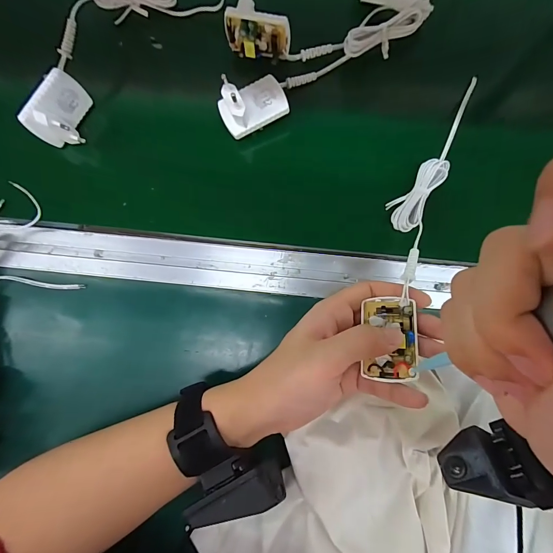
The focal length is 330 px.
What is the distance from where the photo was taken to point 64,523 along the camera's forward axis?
22.2 centimetres

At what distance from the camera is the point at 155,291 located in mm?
311

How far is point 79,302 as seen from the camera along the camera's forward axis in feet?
1.00

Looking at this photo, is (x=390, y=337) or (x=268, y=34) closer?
(x=390, y=337)

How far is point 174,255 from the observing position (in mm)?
311

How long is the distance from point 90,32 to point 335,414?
1.425ft

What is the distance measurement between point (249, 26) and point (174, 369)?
322 millimetres

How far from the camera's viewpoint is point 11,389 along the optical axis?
11.99 inches

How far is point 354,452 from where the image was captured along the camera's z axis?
0.800 ft

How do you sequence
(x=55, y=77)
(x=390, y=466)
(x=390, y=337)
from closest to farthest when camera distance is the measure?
(x=390, y=337) < (x=390, y=466) < (x=55, y=77)

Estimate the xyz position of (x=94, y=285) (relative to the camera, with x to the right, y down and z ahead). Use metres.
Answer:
(-0.165, 0.009, 0.307)

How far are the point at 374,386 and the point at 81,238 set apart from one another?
0.940 feet

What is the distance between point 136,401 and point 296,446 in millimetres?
156

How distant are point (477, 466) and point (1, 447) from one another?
37.4cm

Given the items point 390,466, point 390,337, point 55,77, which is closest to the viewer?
point 390,337

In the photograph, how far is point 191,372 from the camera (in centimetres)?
31.0

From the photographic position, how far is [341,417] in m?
0.27

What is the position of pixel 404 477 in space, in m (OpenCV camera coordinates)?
(0.099, 0.155, 0.244)

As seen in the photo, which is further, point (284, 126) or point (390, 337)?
point (284, 126)

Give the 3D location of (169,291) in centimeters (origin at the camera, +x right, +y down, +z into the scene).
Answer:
(-9.9, 1.5, 31.2)

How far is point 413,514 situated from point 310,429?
95 mm

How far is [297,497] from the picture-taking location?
0.25 m

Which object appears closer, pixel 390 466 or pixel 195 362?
pixel 390 466
